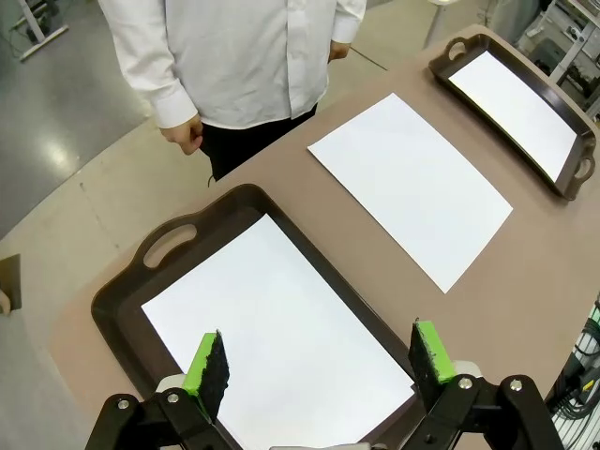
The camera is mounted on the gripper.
> Does the spot at pixel (x=129, y=161) lie farther from the camera than the spot at pixel (x=196, y=344)?
A. No
B. Yes
B
> Give me the range from the camera to the spot at pixel (x=344, y=324).
A. 0.220 meters
B. 0.412 meters
B
> Less than 0.77 meters from the camera: is that where the spot at pixel (x=350, y=148) is?
A. No
B. Yes
B
> Camera distance of the spot at pixel (x=316, y=232)?
A. 0.296 meters
B. 0.462 meters
C. 1.127 meters
D. 0.721 meters
B
> Work out which of the spot at pixel (x=255, y=237) and the spot at pixel (x=506, y=141) is closer to the camera.
A. the spot at pixel (x=506, y=141)
B. the spot at pixel (x=255, y=237)
B
> What's the length of the vector from the spot at pixel (x=196, y=344) to the spot at pixel (x=350, y=148)?
A. 0.136 meters
B. 0.222 meters
C. 0.361 meters
D. 0.588 meters
C
> What is the Euclidean distance between the spot at pixel (x=316, y=232) and the spot at pixel (x=506, y=141)?
A. 0.823 meters
B. 0.584 meters
C. 0.414 meters
C
